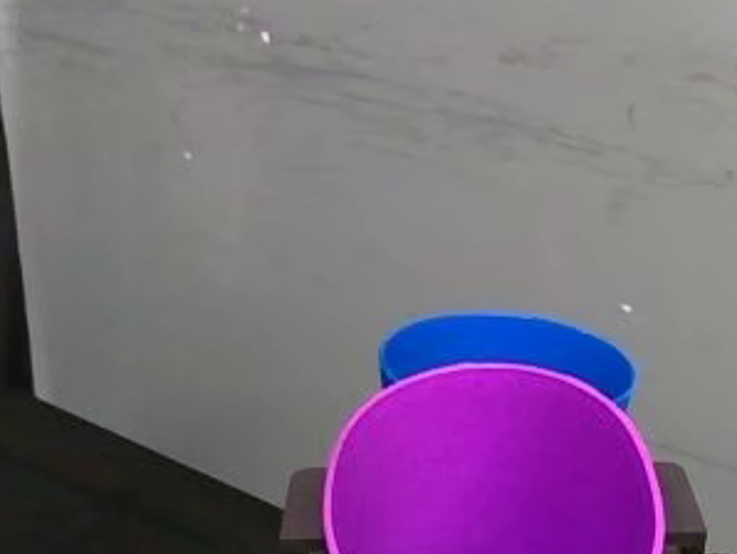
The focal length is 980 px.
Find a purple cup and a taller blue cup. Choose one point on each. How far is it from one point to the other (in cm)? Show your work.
Purple cup: at (493, 488), depth ≈ 17.3 cm
Taller blue cup: at (443, 340), depth ≈ 26.6 cm
Difference in the image plane ≈ 1.4 cm
Depth difference = 26.6 - 17.3 = 9.3 cm
Distance = √(difference in the image plane² + depth difference²) = √(1.4² + 9.3²) = 9.4 cm
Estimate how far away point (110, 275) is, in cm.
95.2
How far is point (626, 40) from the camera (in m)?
0.619
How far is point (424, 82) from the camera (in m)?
0.709
